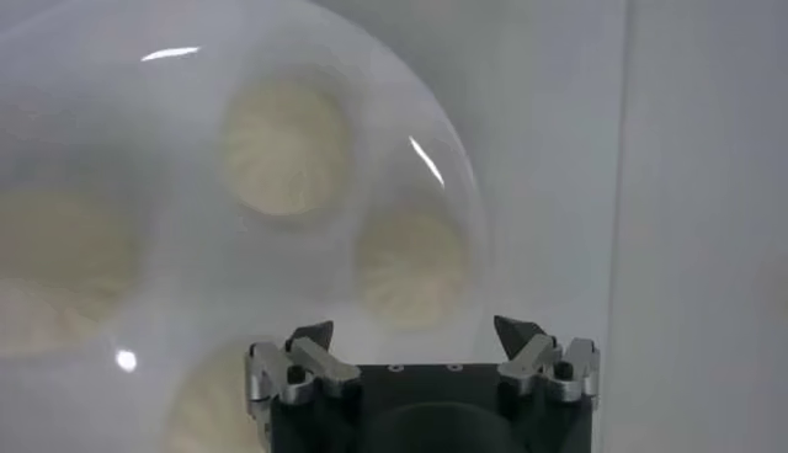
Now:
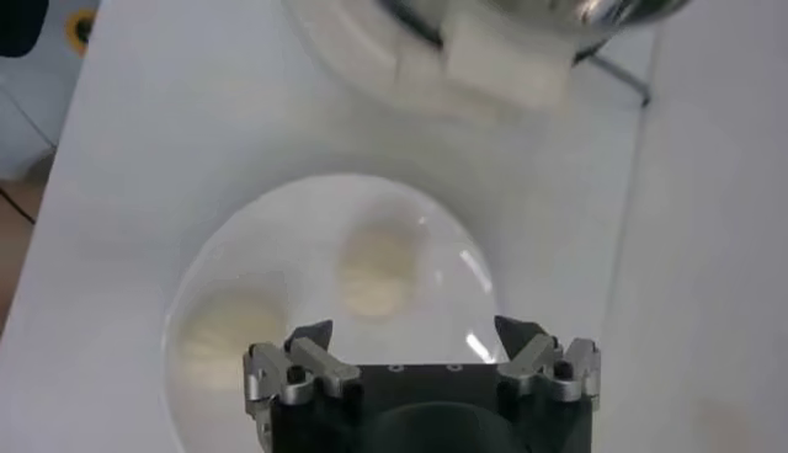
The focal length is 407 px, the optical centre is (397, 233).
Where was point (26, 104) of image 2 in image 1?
out of view
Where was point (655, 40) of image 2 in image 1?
out of view
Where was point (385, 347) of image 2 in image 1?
[319, 262]
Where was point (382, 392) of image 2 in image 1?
on the gripper
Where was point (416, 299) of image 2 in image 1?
[356, 187]
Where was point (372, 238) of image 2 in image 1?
[271, 93]
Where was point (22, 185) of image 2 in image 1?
out of view
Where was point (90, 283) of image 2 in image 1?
out of view
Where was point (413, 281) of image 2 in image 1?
[347, 159]
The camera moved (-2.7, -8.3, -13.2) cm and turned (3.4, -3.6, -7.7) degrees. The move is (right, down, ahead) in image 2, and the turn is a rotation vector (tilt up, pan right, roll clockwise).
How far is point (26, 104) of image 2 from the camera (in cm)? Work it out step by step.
Match in image 1: out of view, so can't triangulate
Depth: about 70.5 cm
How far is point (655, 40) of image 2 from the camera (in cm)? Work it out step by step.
Match in image 1: out of view, so can't triangulate
Depth: about 54.2 cm
